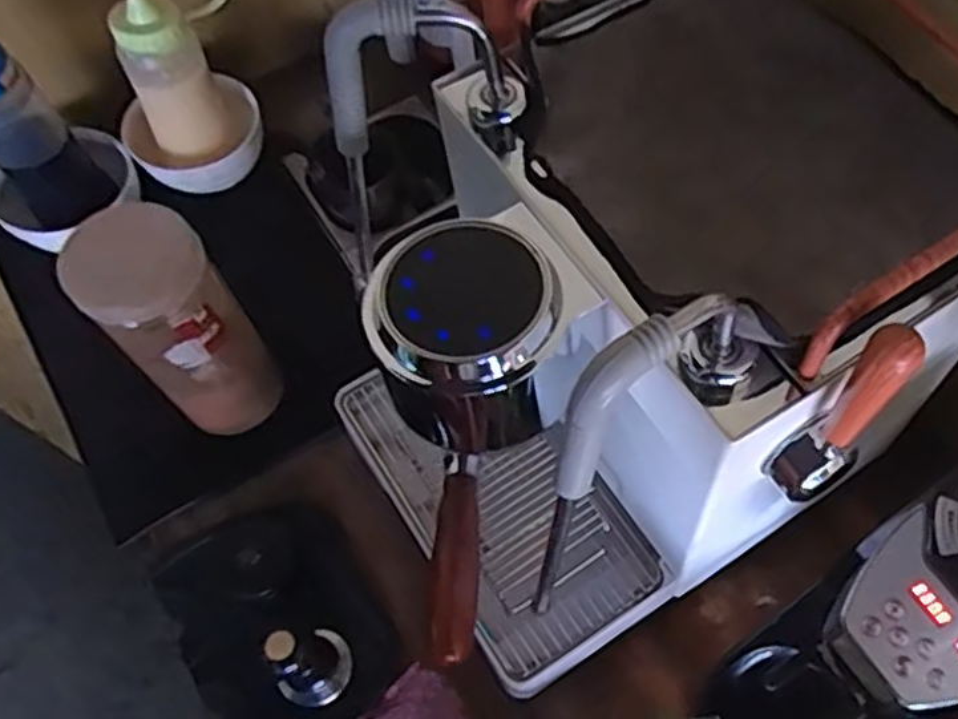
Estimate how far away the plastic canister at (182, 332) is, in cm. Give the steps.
Edges: (86, 220), (277, 409)
True size: about 20.6 cm
Apparent size = sqrt((277 - 86)^2 + (409 - 220)^2) = 269 px
Focal length: about 850 px
Distance = focal length * true size / apparent size = 850 * 20.6 / 269 = 65.1 cm
